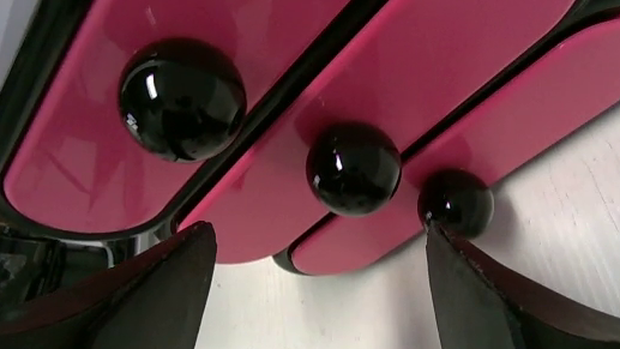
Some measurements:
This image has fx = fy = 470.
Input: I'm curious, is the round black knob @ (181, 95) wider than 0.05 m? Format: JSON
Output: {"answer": false}
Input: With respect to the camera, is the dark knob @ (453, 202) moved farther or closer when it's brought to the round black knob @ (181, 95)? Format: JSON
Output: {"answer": "closer"}
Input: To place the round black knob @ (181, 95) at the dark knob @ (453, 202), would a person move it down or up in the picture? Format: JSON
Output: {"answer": "down"}
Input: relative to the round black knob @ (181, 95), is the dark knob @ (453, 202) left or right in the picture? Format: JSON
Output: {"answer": "right"}
